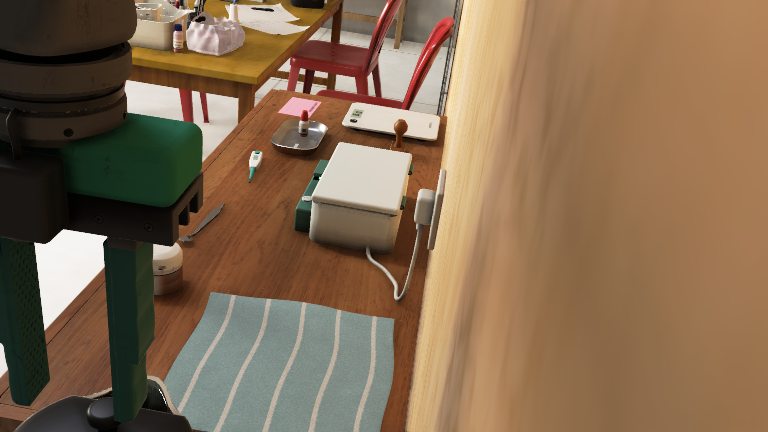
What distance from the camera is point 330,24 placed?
19.397 ft

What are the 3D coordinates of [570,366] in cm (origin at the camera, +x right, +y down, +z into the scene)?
(2.4, 2.0, 9.1)

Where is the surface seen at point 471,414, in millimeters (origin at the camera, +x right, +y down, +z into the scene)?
(24, 54, 191)

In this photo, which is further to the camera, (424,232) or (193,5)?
(193,5)

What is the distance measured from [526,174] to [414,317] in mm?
837

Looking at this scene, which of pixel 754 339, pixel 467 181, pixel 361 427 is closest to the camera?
pixel 754 339

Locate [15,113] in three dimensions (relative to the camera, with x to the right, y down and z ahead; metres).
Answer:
(-0.156, -0.043, 0.295)

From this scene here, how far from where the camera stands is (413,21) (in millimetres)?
5814

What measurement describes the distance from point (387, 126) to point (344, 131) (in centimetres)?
10.0

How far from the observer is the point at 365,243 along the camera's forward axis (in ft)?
3.66

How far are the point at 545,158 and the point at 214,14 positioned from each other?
3.00 meters

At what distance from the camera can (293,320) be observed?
3.096 ft

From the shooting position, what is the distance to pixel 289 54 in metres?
2.83

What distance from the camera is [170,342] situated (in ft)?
2.87

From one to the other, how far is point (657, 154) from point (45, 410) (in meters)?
0.49

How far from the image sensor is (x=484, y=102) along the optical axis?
14.71 inches

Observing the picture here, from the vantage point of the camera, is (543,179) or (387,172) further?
(387,172)

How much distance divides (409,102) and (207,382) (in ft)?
6.46

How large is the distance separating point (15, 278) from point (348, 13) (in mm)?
5541

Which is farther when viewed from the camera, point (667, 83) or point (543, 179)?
point (543, 179)

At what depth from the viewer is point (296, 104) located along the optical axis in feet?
5.61

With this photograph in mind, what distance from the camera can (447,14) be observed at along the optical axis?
575.3cm

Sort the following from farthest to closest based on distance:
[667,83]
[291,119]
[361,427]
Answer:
[291,119]
[361,427]
[667,83]
